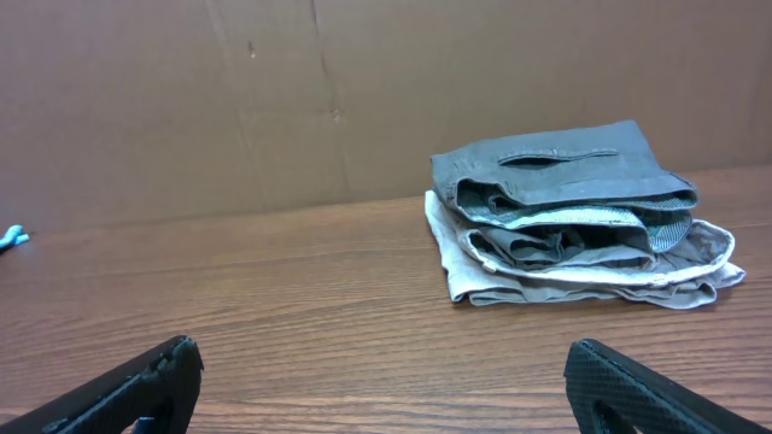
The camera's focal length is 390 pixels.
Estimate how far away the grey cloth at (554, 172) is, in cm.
40.0
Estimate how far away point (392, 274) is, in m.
0.452
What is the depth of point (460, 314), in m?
0.378
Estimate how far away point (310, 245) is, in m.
0.541
